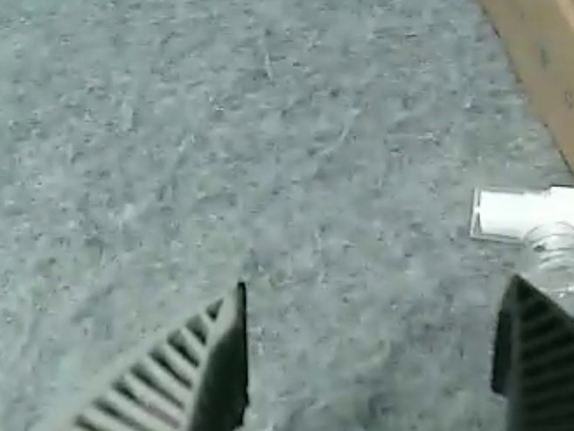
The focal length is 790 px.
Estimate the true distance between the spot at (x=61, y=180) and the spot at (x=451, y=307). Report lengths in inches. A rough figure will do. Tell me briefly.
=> Looks like 5 inches.
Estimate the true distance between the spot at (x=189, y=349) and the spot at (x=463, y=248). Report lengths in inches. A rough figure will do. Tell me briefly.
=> Looks like 6 inches.
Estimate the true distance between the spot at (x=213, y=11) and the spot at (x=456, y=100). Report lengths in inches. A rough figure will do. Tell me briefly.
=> Looks like 4 inches.
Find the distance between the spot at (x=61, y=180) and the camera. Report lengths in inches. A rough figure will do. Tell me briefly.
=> About 11 inches from the camera.
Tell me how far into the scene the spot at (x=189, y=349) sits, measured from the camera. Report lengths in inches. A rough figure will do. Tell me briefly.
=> 4 inches from the camera.
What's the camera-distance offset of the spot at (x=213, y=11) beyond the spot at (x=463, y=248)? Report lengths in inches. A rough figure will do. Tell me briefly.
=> Around 3 inches deeper.
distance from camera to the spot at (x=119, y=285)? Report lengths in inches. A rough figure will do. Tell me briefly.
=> Roughly 10 inches from the viewpoint.
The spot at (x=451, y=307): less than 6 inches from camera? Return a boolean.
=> false
